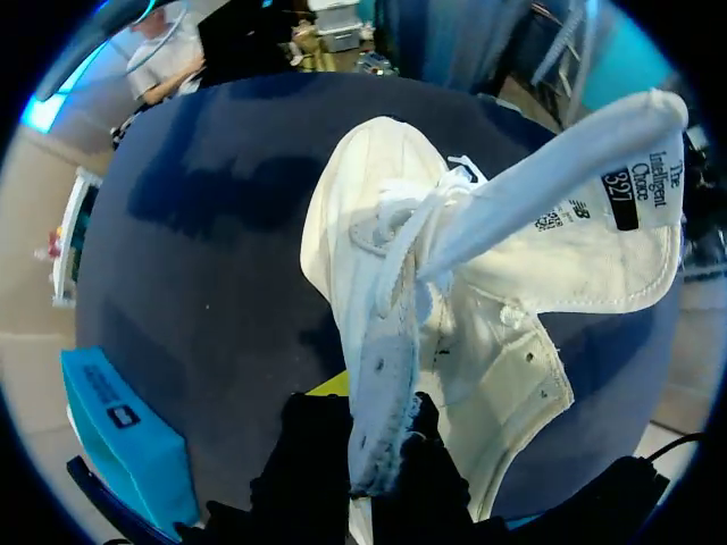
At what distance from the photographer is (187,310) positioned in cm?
26.6

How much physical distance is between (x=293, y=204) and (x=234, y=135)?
0.599 ft

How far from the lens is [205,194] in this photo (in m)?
0.281

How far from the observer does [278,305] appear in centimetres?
25.3

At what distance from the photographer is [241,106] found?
0.295 metres

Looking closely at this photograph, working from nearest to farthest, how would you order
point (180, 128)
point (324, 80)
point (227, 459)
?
point (227, 459) → point (324, 80) → point (180, 128)

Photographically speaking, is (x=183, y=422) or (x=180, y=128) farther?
(x=180, y=128)

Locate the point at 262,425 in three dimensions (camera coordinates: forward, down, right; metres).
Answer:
(0.241, 0.184, -0.123)

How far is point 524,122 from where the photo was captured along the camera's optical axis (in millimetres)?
244

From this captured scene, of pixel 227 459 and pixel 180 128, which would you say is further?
pixel 180 128

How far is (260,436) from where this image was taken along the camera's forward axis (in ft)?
0.786

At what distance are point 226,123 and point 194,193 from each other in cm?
13.5

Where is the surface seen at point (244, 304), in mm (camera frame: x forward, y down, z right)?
(257, 32, -137)

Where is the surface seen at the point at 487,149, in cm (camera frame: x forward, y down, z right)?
(24.6, -16.6, 16.3)

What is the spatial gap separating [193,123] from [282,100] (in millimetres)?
206

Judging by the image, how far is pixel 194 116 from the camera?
0.310 metres

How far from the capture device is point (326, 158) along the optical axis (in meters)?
0.265

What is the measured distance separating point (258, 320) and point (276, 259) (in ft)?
0.240

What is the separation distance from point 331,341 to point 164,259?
0.294m

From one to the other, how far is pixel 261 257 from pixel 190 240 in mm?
133

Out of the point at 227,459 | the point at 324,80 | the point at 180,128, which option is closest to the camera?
the point at 227,459

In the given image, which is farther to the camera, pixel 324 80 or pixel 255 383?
pixel 324 80

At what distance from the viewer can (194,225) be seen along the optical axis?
27.8 centimetres
